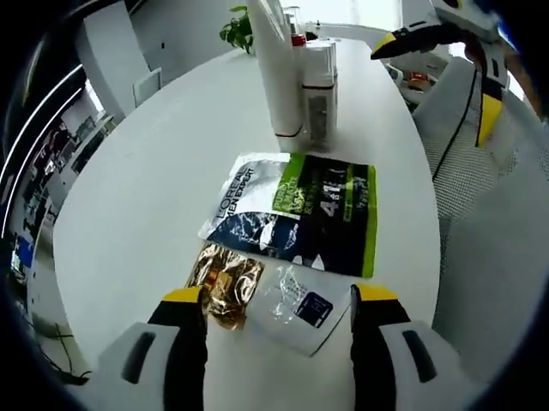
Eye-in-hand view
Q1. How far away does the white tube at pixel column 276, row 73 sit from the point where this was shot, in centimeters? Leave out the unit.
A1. 11.7

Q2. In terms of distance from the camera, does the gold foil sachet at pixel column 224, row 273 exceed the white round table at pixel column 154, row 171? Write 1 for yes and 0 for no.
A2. 0

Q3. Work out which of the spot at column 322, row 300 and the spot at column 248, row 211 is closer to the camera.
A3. spot at column 322, row 300

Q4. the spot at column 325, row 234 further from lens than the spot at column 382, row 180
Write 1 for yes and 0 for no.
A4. 0

